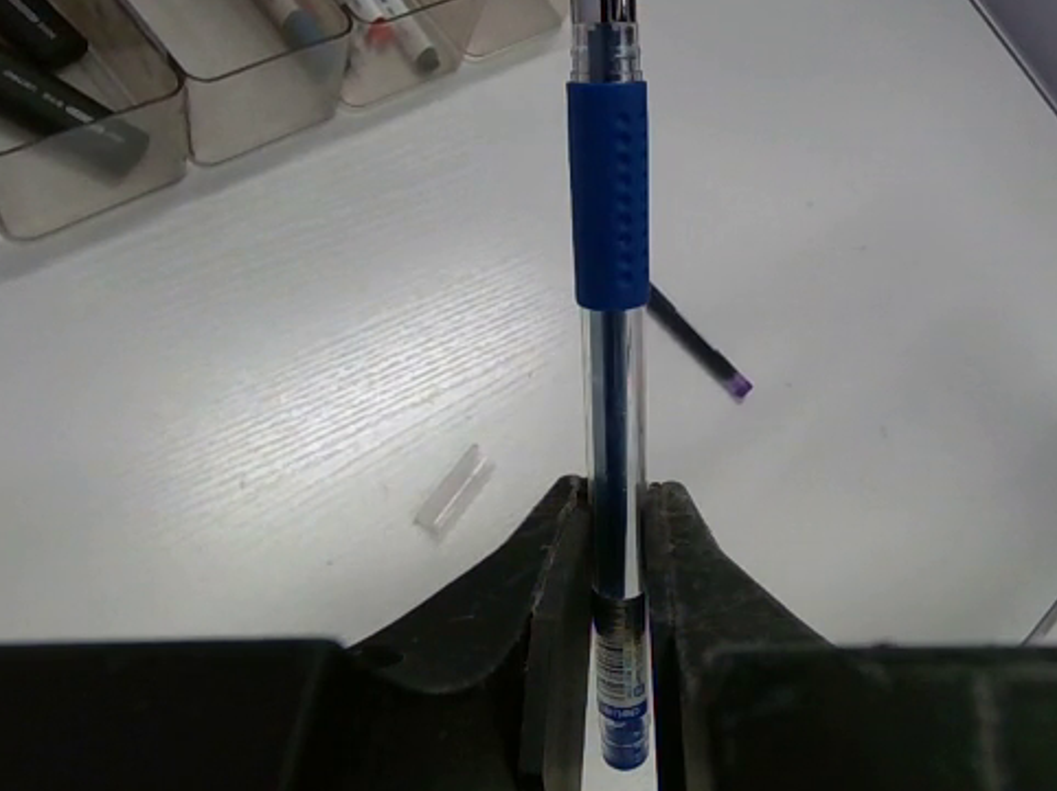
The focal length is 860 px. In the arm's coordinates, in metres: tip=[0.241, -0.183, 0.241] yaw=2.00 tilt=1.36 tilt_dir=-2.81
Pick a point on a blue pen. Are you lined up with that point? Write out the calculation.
Blue pen: pixel (608, 115)
Going straight down, the gripper lands at: (410, 677)
Error right in the picture ≈ -0.024 m (measured parallel to the ground, though from here the point appears right of the landing spot)
Error up in the picture ≈ 0.026 m
Picture right, in the arm's axes = (cos(yaw), sin(yaw)) = (cos(2.00), sin(2.00)) = (-0.416, 0.909)
Picture up, in the arm's axes = (-sin(yaw), cos(yaw)) = (-0.909, -0.416)
Move = error right × picture right + error up × picture up = -0.024 × (-0.416, 0.909) + 0.026 × (-0.909, -0.416) = (-0.014, -0.033) m
New position = tip + move = (0.241, -0.183) + (-0.014, -0.033) = (0.227, -0.216) m
Distance to move = √((-0.014)² + (-0.033)²) = 0.036 m
Lined up (within 0.02 m)? 0.036 ≥ 0.02, so no
